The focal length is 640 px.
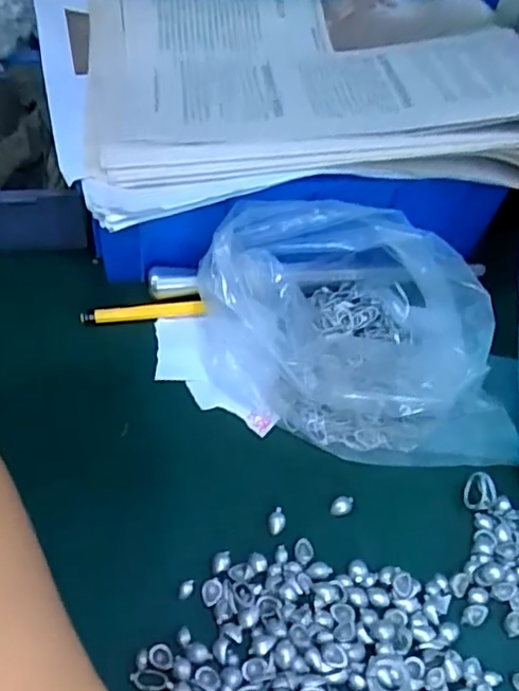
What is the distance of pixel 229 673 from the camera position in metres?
0.279

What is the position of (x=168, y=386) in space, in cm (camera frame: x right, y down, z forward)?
(-5.6, 2.6, 38.9)

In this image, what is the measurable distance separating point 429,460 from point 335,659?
0.134 meters

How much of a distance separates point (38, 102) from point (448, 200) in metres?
0.299

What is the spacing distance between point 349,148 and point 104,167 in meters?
0.132

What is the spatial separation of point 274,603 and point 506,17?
1.351 ft

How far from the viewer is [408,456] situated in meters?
0.376

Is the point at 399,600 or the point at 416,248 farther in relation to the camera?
the point at 416,248

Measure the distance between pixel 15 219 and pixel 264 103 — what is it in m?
0.175

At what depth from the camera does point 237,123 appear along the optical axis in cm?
37.2

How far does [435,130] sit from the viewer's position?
369 mm

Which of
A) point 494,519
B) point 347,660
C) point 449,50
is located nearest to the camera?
point 347,660

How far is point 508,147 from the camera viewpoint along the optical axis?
377 mm

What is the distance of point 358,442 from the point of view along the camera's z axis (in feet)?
1.233

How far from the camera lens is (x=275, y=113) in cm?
37.1

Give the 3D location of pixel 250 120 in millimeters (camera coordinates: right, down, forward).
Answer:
(-6, -124, 373)

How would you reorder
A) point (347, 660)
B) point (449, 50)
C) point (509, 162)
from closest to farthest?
point (347, 660) < point (509, 162) < point (449, 50)

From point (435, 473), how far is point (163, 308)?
0.653 ft

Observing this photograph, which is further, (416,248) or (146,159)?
(416,248)

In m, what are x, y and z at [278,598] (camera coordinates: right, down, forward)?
(0.009, 0.125, 0.305)

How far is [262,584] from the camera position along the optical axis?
12.17 inches

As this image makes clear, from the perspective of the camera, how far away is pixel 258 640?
0.290m

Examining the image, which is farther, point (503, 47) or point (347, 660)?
point (503, 47)
